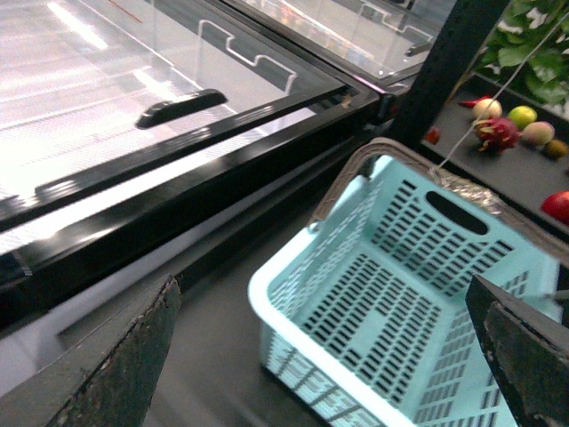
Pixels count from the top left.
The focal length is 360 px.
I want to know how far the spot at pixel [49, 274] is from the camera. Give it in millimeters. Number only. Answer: 359
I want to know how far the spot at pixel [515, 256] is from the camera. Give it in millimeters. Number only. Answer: 546
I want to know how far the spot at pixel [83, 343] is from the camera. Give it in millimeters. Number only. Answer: 71
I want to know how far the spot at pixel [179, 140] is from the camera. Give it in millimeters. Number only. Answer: 534
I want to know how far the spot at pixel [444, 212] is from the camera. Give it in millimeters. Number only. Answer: 578
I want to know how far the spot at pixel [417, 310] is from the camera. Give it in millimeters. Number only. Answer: 621
